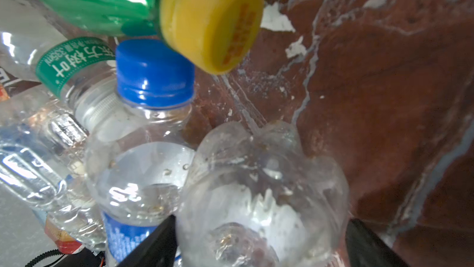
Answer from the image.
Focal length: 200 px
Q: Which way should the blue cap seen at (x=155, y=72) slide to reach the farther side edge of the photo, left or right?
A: right
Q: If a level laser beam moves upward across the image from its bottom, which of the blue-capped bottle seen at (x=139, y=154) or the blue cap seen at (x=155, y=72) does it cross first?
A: the blue-capped bottle
